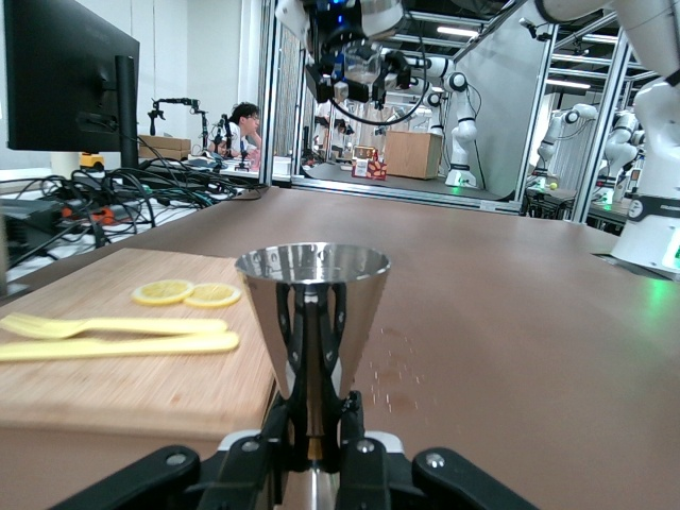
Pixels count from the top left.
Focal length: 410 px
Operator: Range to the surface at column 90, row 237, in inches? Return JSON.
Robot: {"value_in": 24.8}
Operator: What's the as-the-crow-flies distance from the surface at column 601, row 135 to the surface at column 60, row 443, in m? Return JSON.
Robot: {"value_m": 1.699}
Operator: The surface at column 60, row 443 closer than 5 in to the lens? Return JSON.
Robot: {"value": false}
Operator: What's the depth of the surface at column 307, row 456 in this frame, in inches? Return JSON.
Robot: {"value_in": 5.4}
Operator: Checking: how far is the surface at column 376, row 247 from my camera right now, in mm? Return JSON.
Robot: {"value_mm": 795}
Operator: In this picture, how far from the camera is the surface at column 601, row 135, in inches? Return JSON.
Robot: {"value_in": 56.5}
